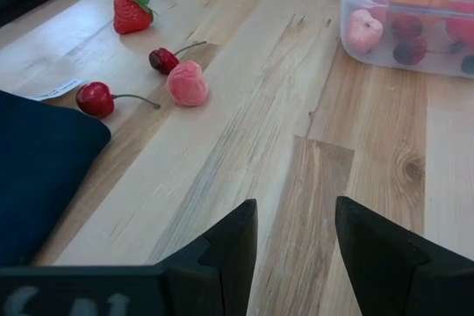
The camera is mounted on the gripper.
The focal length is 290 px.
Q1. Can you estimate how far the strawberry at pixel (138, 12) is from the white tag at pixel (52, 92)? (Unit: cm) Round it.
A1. Roughly 11 cm.

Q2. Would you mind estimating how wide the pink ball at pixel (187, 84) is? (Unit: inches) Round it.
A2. Roughly 1 in.

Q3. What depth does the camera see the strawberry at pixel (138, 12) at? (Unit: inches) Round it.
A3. Roughly 10 in.

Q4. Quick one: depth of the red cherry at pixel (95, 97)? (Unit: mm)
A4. Roughly 191 mm.

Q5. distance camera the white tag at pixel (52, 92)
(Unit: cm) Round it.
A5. Roughly 21 cm.

